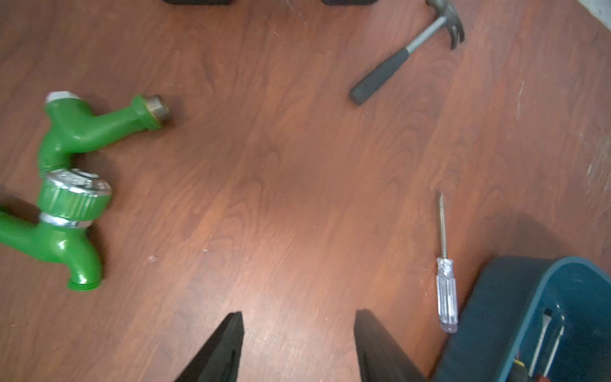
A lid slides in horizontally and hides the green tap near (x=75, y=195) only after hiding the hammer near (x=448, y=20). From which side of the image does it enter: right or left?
right

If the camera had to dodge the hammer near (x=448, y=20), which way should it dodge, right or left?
left

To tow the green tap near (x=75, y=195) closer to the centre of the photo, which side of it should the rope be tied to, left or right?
right

